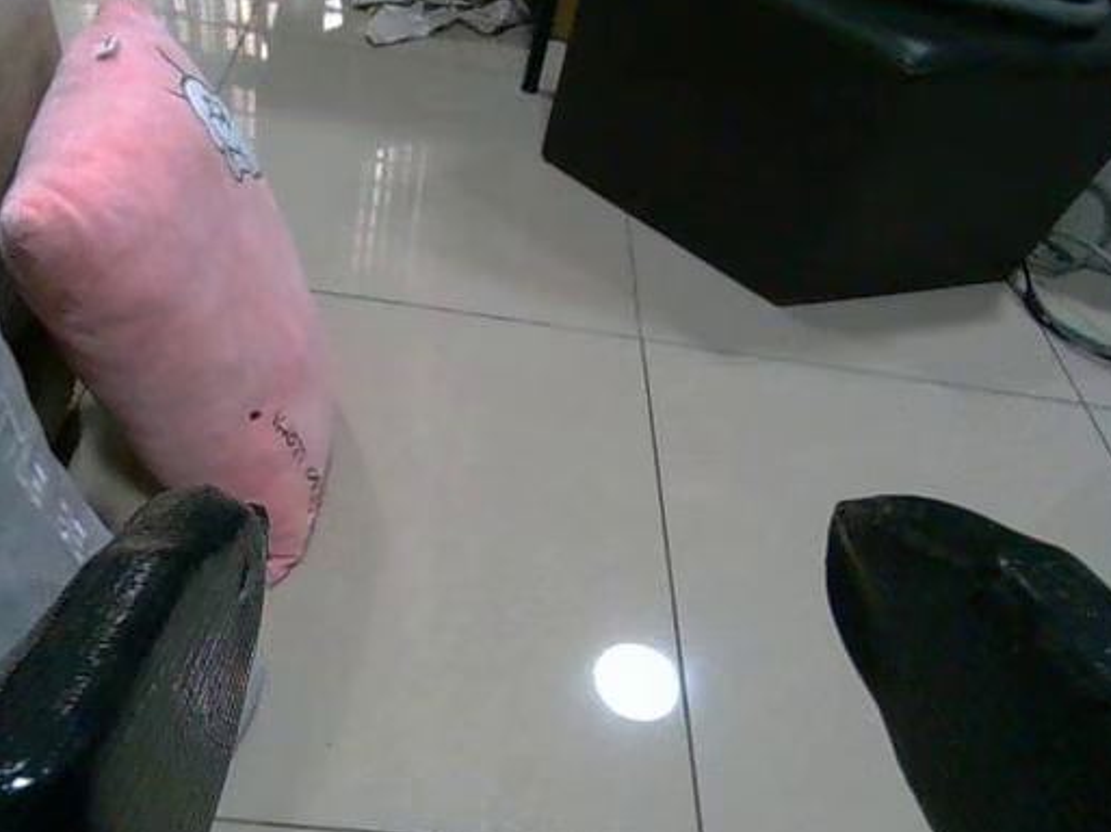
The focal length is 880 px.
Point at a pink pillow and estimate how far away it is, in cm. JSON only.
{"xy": [146, 243], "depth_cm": 48.9}
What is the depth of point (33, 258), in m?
0.45
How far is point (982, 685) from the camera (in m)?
0.07
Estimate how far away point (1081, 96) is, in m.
0.90
